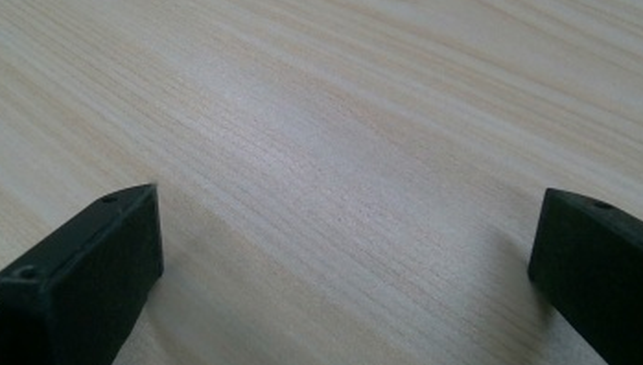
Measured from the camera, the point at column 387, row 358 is 0.09 m away.
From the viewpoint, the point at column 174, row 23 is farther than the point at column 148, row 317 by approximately 0.04 m.
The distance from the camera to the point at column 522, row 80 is 0.13 m.
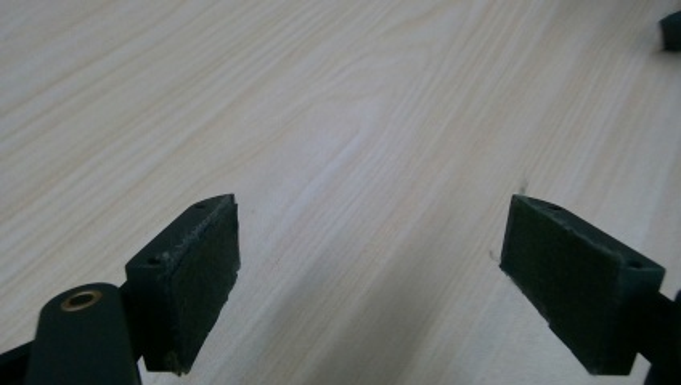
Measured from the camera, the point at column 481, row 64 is 0.19 m away.
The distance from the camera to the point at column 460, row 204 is 0.15 m.
